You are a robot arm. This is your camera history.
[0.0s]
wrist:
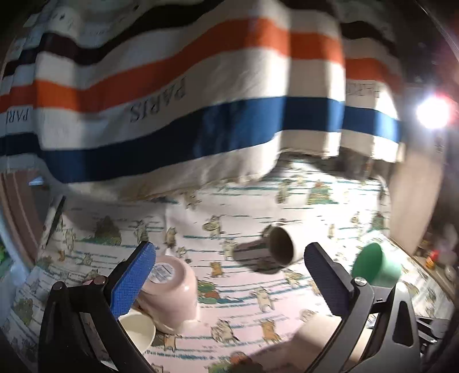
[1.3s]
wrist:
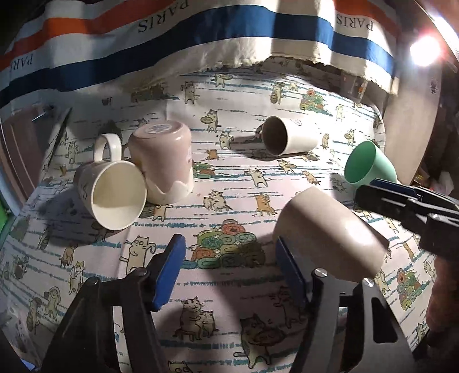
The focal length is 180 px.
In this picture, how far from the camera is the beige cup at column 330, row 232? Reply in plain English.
Maybe 12.3 centimetres.

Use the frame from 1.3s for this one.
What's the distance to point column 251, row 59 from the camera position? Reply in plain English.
Its depth is about 22.7 centimetres.

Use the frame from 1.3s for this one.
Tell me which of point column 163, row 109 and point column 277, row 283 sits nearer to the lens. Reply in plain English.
Should be point column 277, row 283.

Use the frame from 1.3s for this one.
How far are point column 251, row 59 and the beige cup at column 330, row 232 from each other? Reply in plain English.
Looks like 27.4 centimetres.

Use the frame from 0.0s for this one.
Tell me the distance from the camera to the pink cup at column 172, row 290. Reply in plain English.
I'd estimate 16.1 centimetres.

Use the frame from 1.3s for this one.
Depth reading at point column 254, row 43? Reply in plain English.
Somewhere near 20.9 centimetres.

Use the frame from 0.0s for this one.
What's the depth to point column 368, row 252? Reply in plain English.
24.0 centimetres.

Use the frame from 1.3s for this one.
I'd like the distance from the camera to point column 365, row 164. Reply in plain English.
It's 26.2 centimetres away.

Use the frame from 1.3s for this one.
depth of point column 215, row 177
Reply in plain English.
Roughly 28.1 centimetres.

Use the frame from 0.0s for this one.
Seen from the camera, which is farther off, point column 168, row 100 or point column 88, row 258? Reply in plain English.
Point column 88, row 258, I'd say.

